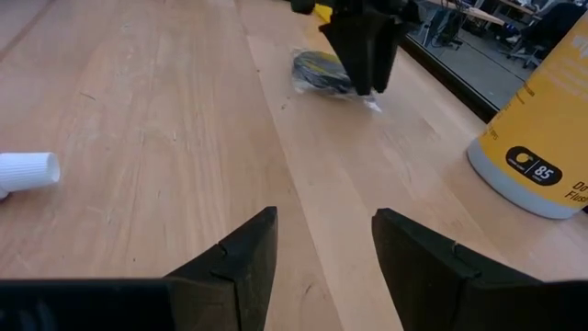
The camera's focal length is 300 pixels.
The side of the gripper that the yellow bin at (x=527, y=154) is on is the right.
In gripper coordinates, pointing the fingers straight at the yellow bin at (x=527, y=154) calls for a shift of 18.3 centimetres right and 2.1 centimetres down.
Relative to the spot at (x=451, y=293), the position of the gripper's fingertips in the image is higher.
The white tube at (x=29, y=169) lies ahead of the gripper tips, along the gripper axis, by 2.7 centimetres.
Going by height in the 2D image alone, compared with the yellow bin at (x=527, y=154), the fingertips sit lower.
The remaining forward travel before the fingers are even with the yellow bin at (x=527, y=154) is 14.0 centimetres.
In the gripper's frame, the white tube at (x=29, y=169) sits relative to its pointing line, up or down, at 0.9 centimetres up.
